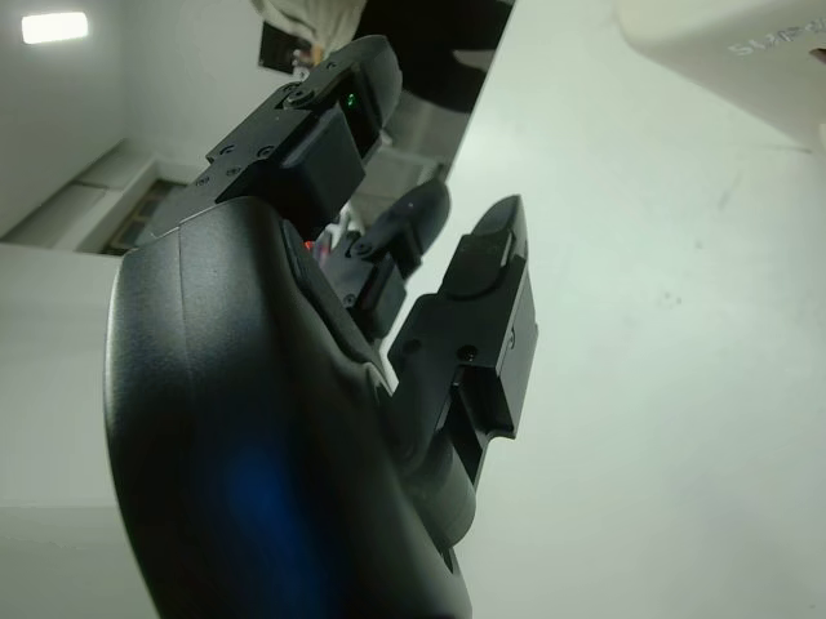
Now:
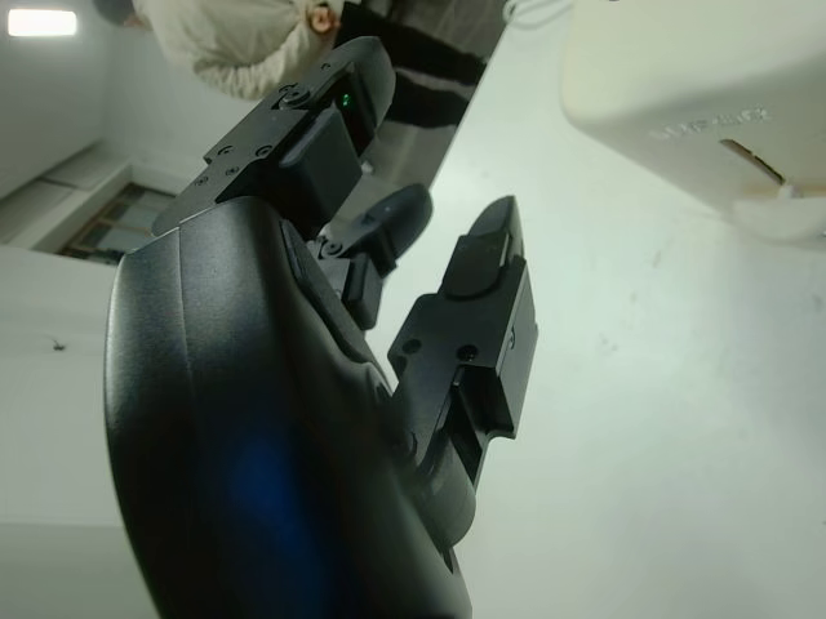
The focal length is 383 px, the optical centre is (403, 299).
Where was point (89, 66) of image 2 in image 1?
[105, 66]
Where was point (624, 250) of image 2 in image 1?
[683, 195]
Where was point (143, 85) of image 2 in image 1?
[159, 80]
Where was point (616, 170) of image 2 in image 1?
[669, 107]
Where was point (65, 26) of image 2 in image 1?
[77, 29]
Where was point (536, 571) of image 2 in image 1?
[599, 535]
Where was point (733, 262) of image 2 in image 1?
[811, 197]
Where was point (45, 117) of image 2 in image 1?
[71, 122]
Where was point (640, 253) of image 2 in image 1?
[702, 196]
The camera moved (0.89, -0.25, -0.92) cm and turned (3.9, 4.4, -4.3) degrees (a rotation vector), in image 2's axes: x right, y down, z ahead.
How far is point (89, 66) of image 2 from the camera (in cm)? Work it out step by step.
In image 1: (105, 66)
Lens distortion: small
Without the rotation = (105, 66) rotated by (-3.9, -4.4, 4.3) degrees = (87, 64)
Parallax in x = 87 - 89 = -2 px, too small to triangulate
Depth ≈ 285.6 cm
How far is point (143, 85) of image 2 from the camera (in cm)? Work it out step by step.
In image 1: (159, 80)
Lens distortion: small
Without the rotation = (159, 80) rotated by (-3.9, -4.4, 4.3) degrees = (143, 85)
Parallax in x = 143 - 143 = 0 px, too small to triangulate
Depth ≈ 318.2 cm
